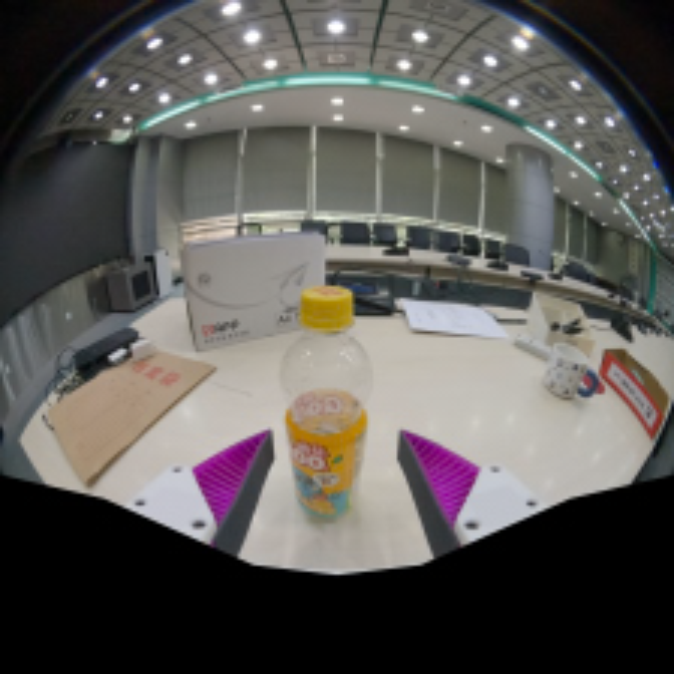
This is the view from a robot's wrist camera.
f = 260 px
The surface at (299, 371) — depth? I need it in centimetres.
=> 15.1 cm
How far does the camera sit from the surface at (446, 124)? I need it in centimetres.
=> 305.5 cm
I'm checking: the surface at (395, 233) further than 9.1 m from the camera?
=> no
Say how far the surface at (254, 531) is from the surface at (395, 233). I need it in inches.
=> 207.6 in
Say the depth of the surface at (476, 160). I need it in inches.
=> 180.2 in
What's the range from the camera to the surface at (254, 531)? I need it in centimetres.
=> 19.1 cm
